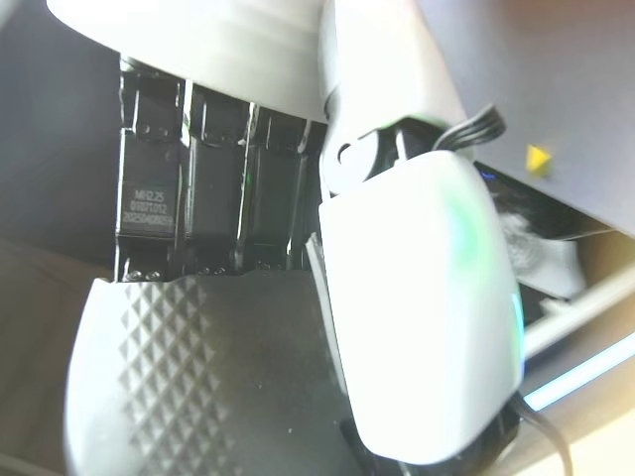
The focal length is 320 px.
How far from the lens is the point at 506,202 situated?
3.065 feet
